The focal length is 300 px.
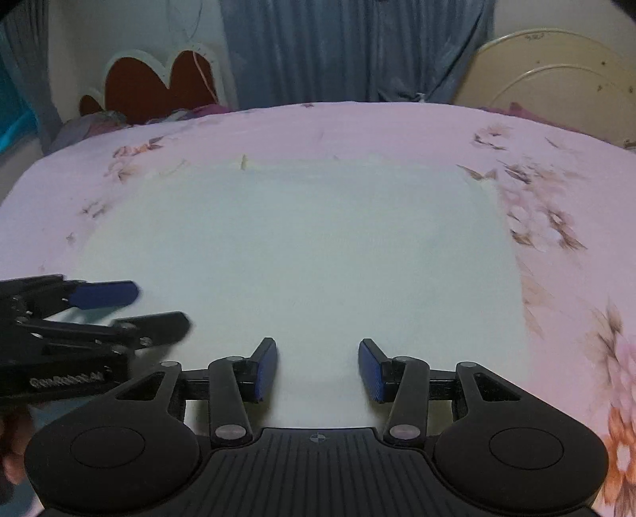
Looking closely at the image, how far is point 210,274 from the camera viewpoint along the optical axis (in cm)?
19.1

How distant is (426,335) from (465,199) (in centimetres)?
14.7

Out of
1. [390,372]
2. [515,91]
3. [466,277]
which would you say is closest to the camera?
[390,372]

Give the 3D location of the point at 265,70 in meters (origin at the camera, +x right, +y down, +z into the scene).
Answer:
(-0.282, -1.096, 1.302)

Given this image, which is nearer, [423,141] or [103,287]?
[103,287]

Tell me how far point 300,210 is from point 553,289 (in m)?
0.21

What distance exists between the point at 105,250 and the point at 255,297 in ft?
0.69

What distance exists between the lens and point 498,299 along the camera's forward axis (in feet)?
0.51

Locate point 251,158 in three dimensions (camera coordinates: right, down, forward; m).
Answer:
(-0.086, -0.148, 0.354)

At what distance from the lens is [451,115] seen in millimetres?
404

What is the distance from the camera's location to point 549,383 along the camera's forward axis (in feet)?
0.44

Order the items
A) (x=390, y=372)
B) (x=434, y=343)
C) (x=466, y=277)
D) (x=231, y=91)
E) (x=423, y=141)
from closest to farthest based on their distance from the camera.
1. (x=390, y=372)
2. (x=434, y=343)
3. (x=466, y=277)
4. (x=423, y=141)
5. (x=231, y=91)

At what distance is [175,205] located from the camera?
29.0 cm

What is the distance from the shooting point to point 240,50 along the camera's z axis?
4.055 feet

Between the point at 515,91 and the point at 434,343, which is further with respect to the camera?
the point at 515,91

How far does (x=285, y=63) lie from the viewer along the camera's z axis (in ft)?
4.13

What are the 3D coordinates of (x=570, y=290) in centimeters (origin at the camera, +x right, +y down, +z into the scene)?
(20.4, 1.3, 17.5)

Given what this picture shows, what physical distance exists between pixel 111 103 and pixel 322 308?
95.17 inches

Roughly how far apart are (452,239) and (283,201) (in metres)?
0.16

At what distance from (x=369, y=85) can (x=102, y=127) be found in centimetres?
166.0

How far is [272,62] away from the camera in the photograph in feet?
4.14

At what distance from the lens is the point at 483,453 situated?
0.05 m
